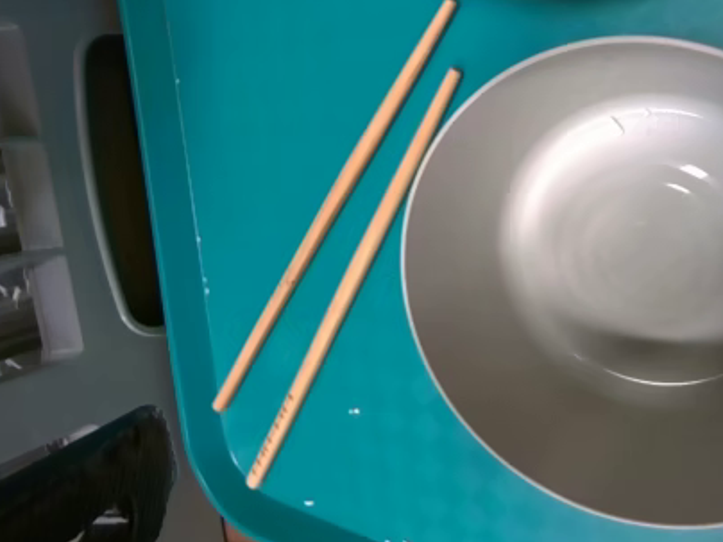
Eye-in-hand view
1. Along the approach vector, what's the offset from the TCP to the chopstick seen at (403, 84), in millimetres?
Approx. 143 millimetres.
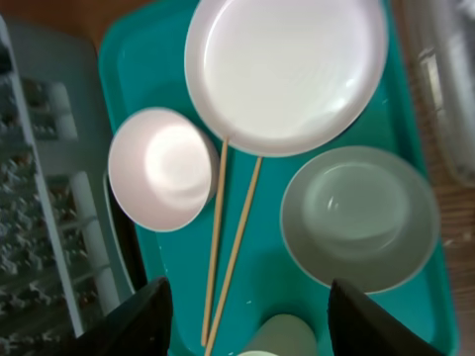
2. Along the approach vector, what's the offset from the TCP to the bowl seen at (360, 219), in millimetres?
Approx. 184 millimetres.
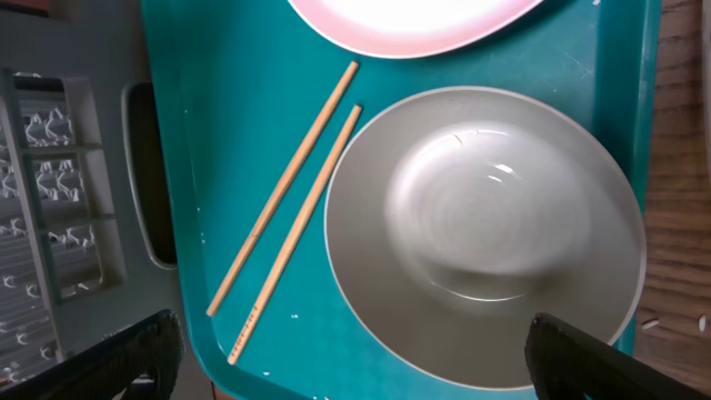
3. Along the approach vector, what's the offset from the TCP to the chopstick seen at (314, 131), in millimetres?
Approx. 146 millimetres.
